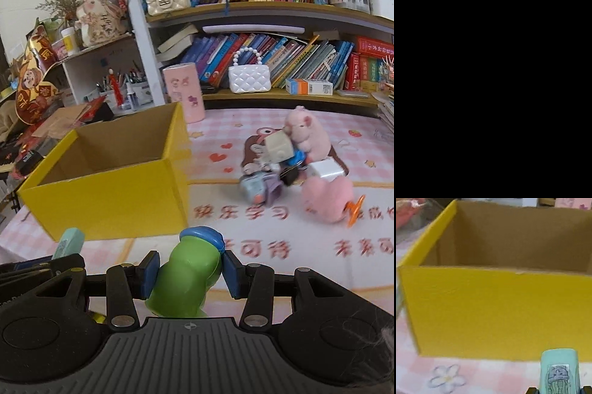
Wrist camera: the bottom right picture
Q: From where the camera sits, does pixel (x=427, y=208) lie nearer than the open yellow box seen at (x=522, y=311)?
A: no
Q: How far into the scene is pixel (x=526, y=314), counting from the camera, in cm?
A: ~26.0 cm
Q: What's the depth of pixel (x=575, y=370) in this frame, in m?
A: ~0.140 m
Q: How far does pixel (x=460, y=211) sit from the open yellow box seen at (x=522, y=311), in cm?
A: ~23.2 cm
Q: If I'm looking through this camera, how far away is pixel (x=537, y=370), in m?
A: ~0.283 m
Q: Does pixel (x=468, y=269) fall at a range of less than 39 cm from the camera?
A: yes
